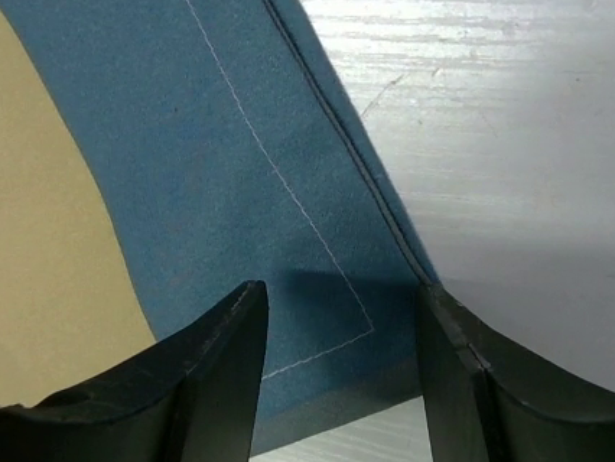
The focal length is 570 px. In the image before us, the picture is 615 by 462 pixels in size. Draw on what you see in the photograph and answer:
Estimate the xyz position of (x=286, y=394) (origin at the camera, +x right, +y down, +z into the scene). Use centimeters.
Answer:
(-0.6, 4.8, 16.9)

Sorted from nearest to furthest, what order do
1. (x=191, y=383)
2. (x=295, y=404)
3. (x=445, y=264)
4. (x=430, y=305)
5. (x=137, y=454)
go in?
1. (x=137, y=454)
2. (x=191, y=383)
3. (x=430, y=305)
4. (x=445, y=264)
5. (x=295, y=404)

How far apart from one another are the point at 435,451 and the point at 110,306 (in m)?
0.114

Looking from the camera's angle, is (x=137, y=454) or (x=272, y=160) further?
(x=272, y=160)

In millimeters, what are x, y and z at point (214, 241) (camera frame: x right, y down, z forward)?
(-27, 3, 166)

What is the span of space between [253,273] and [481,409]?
9.6 centimetres

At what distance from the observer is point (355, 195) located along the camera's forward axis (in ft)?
0.482

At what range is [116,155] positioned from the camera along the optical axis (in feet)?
0.563

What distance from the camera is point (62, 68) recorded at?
17.2 cm

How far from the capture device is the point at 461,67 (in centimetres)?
13.3

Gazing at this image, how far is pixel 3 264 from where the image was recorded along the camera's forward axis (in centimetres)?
20.0

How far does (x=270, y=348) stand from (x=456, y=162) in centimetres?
7.5

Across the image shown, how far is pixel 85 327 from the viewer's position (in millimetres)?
193

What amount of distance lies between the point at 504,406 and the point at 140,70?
13.5 centimetres

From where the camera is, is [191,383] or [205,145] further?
[205,145]

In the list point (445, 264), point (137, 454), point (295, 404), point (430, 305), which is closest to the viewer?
point (137, 454)

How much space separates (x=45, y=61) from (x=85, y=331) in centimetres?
8.7

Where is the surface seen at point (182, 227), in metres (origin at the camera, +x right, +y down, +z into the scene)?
(-0.036, -0.001, 0.168)

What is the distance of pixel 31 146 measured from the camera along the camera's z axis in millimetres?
183

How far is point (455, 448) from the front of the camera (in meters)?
0.097

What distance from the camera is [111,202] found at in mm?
177

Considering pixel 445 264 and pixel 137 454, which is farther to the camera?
pixel 445 264

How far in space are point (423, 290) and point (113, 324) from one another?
0.106m
